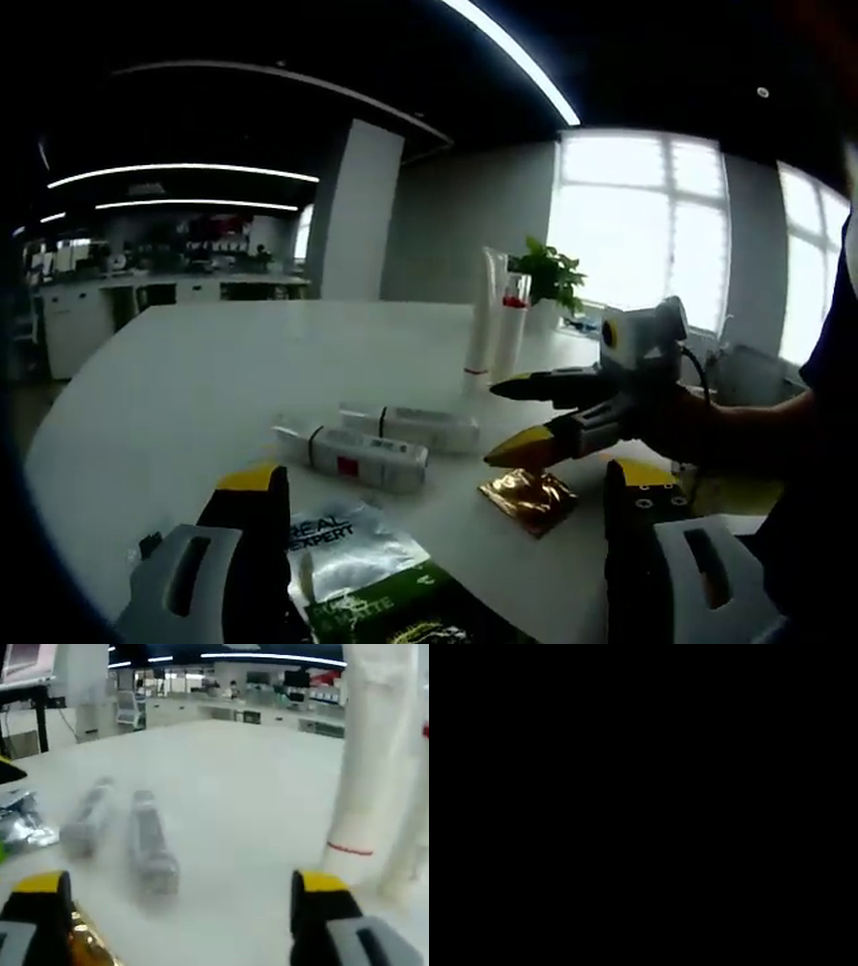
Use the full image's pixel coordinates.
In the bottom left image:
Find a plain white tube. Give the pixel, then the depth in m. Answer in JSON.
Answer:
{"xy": [366, 777], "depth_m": 0.124}

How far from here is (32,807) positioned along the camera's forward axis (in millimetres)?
209

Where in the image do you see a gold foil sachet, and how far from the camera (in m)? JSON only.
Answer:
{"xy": [92, 958], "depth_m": 0.089}

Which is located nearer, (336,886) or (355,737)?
(336,886)

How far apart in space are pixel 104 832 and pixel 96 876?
2.31 inches

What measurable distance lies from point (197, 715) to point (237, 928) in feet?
9.072

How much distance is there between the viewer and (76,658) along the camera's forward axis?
10.340 feet

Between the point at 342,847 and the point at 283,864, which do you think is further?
the point at 283,864

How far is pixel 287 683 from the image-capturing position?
4363mm

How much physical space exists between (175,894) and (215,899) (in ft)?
0.086

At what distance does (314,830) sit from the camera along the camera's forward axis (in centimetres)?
23.0

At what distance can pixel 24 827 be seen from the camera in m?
0.170

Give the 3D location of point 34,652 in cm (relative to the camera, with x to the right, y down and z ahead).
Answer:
(-52.6, -44.6, 42.0)

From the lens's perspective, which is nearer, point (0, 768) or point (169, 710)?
point (0, 768)

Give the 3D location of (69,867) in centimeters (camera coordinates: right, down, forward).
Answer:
(-10.8, 5.2, 14.8)

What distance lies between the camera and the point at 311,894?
8.3 centimetres

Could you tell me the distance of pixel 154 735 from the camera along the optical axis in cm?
63.0

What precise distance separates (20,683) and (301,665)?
5.373 meters

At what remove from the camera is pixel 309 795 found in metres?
0.313
